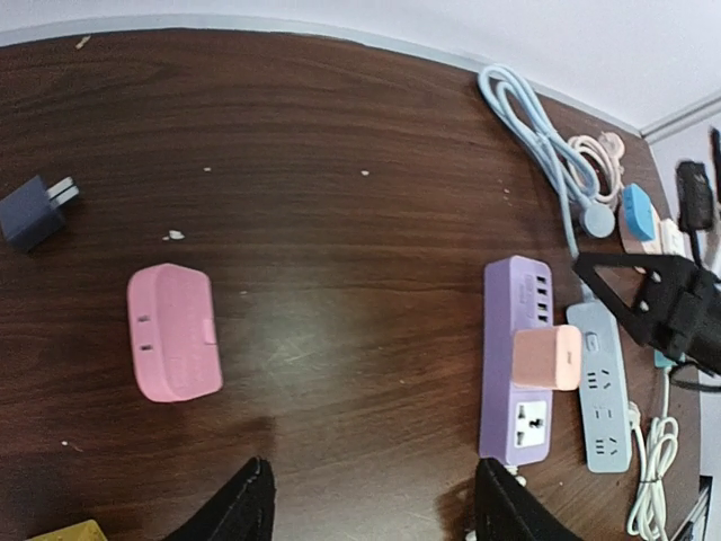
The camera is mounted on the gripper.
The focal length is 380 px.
Judging sizes from this photo as if everything were the same distance away, would you underestimate or overestimate the size of the purple power strip relative to the pink adapter?
Answer: underestimate
Splitting the picture with one vertical line so the pink adapter and the peach plug land on different sides, which side gets the peach plug: left or right?
Answer: right
Would a coin placed midway between the peach plug and the pink adapter be on the right of the pink adapter in the photo?
Answer: yes
Suppose a fan blew on the purple power strip from the side that faces away from the centre of the picture. Which way would it get pushed, left or right?
Answer: left
If the gripper needs to retreat from the purple power strip, does it go right or left from the camera's viewpoint?
Answer: left
